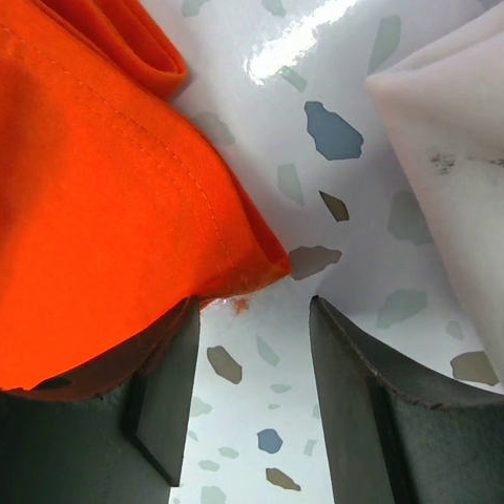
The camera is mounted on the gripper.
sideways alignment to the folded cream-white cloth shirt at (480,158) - Right: 45 mm
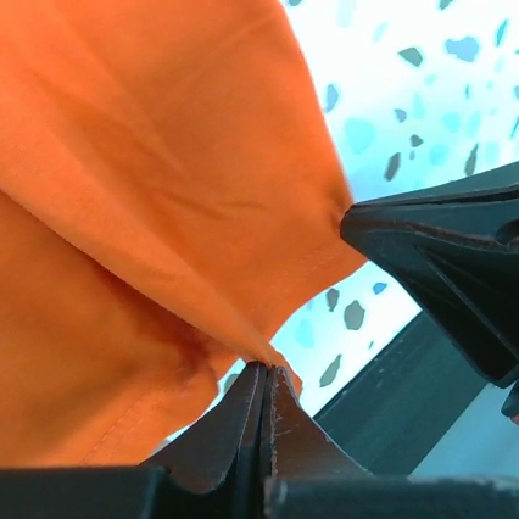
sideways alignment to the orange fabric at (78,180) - Left: 49 mm
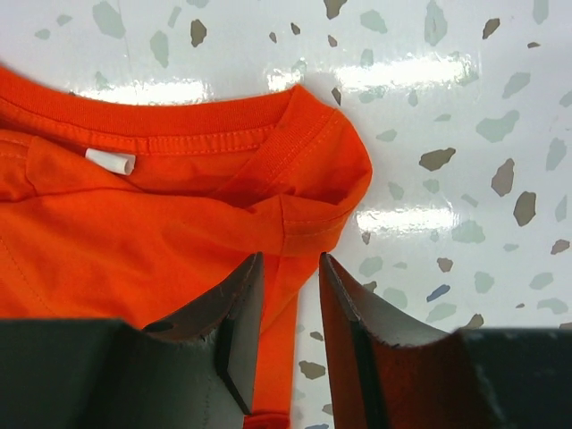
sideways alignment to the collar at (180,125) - Left: 61 mm
